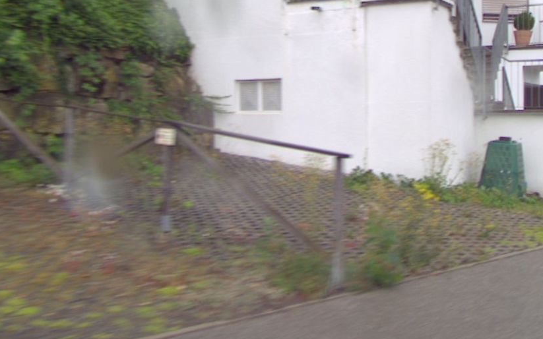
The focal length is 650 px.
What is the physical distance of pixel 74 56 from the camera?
10117 mm

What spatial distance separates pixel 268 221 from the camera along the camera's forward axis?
284 inches

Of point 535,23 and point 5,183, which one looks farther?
point 535,23

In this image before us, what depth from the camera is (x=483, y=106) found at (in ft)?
41.1

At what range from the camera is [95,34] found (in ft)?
33.8

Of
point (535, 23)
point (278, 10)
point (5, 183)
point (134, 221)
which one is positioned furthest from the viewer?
point (535, 23)

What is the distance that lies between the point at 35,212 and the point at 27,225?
0.57 metres

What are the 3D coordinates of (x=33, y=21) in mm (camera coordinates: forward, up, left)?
(9713, 2128, 3548)

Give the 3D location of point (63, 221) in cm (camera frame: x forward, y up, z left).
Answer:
(668, -50, 209)

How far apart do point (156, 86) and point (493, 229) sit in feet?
20.3

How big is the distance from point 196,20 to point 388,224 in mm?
6242

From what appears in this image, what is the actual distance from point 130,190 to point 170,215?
6.29 feet

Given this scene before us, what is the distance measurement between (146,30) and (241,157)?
267 cm

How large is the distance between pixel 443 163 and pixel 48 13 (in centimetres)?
624

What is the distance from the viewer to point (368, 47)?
10518 mm

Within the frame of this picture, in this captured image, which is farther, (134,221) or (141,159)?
(141,159)

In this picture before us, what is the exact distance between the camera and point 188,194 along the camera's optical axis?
818 cm

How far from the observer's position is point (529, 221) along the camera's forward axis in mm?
8504

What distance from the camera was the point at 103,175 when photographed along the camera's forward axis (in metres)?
9.28

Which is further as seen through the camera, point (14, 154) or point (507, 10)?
point (507, 10)

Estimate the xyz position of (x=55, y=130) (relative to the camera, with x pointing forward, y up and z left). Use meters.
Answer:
(9.77, 0.56, 3.20)

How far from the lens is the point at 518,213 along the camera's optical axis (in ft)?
29.8

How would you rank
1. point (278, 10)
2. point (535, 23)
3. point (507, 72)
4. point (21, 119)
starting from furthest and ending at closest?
1. point (535, 23)
2. point (507, 72)
3. point (278, 10)
4. point (21, 119)
